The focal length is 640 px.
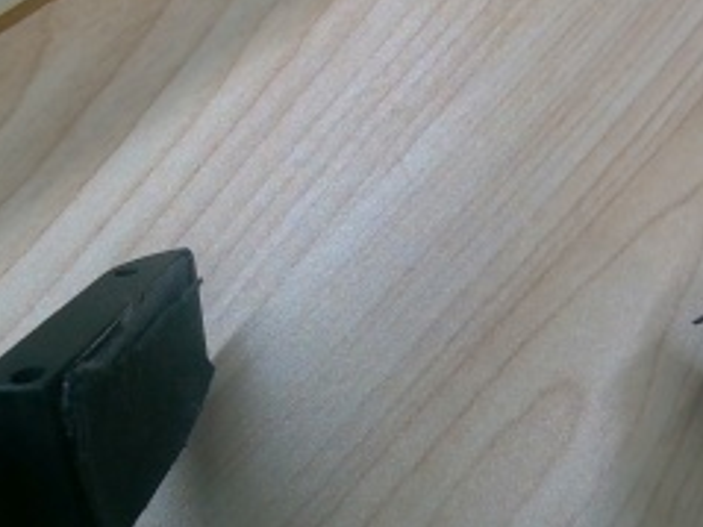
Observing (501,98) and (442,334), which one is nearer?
(442,334)

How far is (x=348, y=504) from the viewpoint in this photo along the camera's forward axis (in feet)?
0.302

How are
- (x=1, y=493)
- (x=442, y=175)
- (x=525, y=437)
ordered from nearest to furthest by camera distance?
(x=1, y=493) < (x=525, y=437) < (x=442, y=175)

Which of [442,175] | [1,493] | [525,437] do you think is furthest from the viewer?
[442,175]

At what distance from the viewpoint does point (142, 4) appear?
5.63 inches

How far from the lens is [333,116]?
125 millimetres

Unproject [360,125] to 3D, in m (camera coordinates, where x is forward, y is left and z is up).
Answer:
(0.124, -0.002, 0.026)

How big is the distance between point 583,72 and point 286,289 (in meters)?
0.073

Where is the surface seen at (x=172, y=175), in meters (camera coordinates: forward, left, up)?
(0.122, 0.032, 0.016)

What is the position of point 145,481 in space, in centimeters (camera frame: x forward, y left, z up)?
(7.6, 2.4, -2.5)

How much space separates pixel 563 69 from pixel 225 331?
0.271 feet

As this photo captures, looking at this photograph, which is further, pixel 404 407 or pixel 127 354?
pixel 404 407

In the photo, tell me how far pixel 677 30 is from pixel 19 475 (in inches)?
5.40

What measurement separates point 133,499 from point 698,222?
0.323ft

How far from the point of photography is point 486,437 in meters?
0.094

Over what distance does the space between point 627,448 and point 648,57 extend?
0.262 ft

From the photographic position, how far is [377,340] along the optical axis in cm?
10.3

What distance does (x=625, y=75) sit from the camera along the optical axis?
124mm

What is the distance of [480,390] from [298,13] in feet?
0.290

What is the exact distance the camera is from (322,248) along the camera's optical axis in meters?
0.112

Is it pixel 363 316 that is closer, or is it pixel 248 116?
pixel 363 316

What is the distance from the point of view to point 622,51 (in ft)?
0.416

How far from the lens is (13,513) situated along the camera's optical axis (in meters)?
0.066
